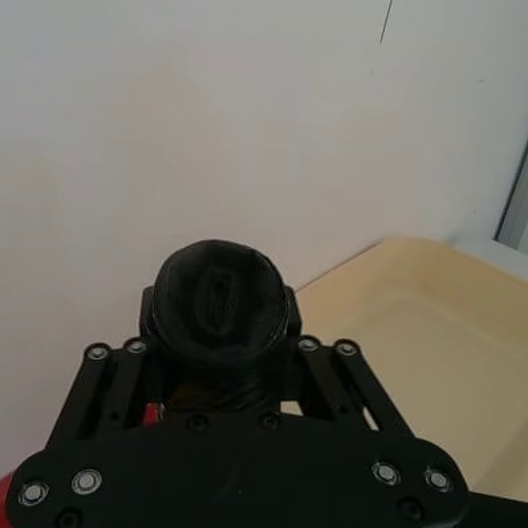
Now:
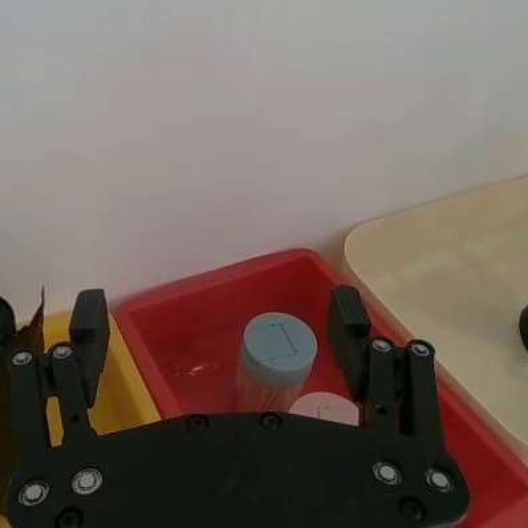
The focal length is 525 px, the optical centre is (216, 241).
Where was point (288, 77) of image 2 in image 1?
[70, 244]
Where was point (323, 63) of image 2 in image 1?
[107, 220]
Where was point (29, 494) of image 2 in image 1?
on the gripper
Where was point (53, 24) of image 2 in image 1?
out of view
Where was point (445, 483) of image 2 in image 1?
on the gripper
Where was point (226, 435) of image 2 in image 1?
on the gripper
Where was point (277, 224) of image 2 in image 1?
hidden
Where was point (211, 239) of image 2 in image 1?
[30, 421]
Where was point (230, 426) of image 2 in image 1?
on the gripper
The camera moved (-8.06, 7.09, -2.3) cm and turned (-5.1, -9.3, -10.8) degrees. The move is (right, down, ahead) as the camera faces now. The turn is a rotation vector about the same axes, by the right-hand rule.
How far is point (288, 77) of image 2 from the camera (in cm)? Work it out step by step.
Match in image 1: (70, 244)
Lens distortion: small
With the camera's turn undone = (70, 244) rotated by (5.1, 9.3, 10.8) degrees = (164, 179)
Disparity in x = 164 - 288 = -124 px
Pixels from centre = 164 - 216 = -52 px
Depth = (focal length × move right - pixels from centre × move ahead) / disparity = (525 × (-8.06) - (-52) × (-2.3)) / (-124) = (-4231.5 - 119.6) / (-124) = -4351.1 / (-124) = 35.1 cm
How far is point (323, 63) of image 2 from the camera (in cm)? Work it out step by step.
Match in image 1: (107, 220)
Lens distortion: small
With the camera's turn undone = (107, 220) rotated by (5.1, 9.3, 10.8) degrees = (203, 162)
Disparity in x = 203 - 323 = -120 px
Pixels from centre = 203 - 216 = -13 px
Depth = (focal length × move right - pixels from centre × move ahead) / disparity = (525 × (-8.06) - (-13) × (-2.3)) / (-120) = (-4231.5 - 29.9) / (-120) = -4261.4 / (-120) = 35.5 cm
